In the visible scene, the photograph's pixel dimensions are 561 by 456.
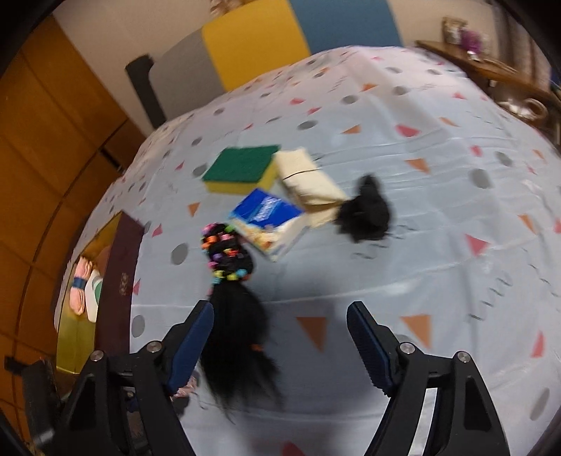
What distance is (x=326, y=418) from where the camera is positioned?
0.118m

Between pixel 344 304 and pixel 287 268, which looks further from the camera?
pixel 287 268

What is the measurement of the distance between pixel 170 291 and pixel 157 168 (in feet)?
1.265

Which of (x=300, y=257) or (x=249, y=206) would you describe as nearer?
(x=300, y=257)

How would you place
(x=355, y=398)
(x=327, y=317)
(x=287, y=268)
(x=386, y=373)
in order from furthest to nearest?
(x=287, y=268) > (x=327, y=317) > (x=355, y=398) > (x=386, y=373)

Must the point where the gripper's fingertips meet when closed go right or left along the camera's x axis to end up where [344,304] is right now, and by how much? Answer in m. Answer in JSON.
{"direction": "right", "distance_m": 0.051}

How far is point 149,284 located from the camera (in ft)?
0.829

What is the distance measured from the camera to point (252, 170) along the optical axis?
25.0 cm

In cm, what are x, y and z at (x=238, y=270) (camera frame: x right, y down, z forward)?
(-3.5, 2.3, 18.4)

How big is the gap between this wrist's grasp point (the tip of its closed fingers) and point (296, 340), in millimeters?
54

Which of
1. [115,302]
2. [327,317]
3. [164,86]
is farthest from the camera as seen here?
[164,86]

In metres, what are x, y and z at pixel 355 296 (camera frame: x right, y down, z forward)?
(0.062, 0.042, 0.164)

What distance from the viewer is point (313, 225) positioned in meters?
0.211

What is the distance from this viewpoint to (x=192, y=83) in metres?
0.707

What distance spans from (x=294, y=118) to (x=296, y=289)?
0.315m

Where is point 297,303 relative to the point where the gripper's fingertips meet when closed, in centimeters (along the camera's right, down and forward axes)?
(1.4, 1.3, 4.9)

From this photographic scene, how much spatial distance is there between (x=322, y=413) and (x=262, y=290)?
0.121 meters

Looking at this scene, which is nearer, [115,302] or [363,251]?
[363,251]

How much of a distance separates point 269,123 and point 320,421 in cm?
43.9

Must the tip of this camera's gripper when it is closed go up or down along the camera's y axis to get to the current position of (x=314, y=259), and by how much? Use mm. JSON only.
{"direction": "up", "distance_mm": 23}

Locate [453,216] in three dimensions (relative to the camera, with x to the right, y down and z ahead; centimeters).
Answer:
(16.9, -2.8, 15.7)

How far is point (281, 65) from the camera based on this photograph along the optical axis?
24.31 inches

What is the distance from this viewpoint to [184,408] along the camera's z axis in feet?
0.493

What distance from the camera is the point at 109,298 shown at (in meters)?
0.213

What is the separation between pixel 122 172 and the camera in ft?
3.545

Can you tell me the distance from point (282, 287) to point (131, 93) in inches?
63.84

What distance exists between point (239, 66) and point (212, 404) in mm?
995
